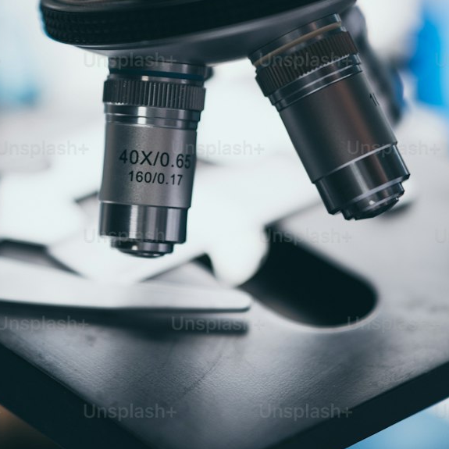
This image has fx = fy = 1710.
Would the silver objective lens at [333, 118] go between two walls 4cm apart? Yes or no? Yes.
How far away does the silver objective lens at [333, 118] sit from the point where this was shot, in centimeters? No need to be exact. 38
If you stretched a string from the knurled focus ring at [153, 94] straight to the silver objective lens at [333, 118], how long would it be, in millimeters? 40
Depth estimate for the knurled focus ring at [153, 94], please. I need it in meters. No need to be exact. 0.38
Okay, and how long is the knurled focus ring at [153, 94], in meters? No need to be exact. 0.02
